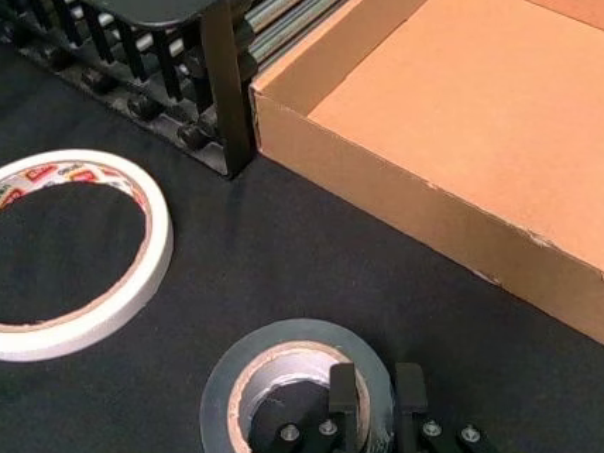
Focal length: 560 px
### closer to camera: point [9, 102] or the small dull-silver tape roll @ [271, 398]?
The small dull-silver tape roll @ [271, 398].

### How far away does point [529, 391] sit from the point where this was shot in cm?
19.0 centimetres.

### What's the depth to point [277, 401] in cm?
19.0 centimetres.

### Give the depth of point [131, 282] relative to the camera. (in cm)
21.2 centimetres.

